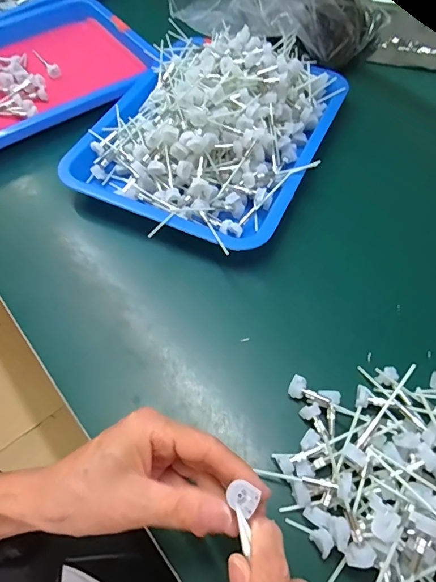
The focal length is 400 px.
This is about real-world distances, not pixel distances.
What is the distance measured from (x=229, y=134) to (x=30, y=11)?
0.494m

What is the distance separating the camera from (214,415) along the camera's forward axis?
350 millimetres

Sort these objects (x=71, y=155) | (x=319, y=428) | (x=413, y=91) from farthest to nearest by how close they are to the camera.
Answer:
(x=413, y=91)
(x=71, y=155)
(x=319, y=428)

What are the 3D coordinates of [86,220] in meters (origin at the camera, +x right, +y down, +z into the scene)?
(-0.155, -0.082, 0.474)

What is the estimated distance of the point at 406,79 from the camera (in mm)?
607

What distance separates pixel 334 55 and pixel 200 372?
1.579ft

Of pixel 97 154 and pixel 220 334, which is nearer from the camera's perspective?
pixel 220 334

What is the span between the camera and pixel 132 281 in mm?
425

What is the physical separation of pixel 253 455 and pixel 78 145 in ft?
1.299

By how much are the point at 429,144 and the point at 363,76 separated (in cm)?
14.3

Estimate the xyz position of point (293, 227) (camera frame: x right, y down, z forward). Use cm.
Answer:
(8.8, -7.4, 47.0)

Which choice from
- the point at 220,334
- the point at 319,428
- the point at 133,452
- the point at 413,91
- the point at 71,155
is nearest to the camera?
the point at 133,452

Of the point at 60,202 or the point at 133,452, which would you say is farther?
the point at 60,202

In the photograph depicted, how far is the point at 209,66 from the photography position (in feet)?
1.623

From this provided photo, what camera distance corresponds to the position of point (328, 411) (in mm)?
340

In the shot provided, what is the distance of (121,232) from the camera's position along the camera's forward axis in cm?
45.7

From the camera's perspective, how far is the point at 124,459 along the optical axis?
0.761 feet

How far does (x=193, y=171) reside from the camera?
0.446 meters

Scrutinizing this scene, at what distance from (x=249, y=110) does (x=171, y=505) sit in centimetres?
40.6

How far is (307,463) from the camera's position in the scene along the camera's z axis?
313 mm

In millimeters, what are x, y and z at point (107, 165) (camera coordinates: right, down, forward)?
(-134, -152, 488)

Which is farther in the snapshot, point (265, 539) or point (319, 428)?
point (319, 428)
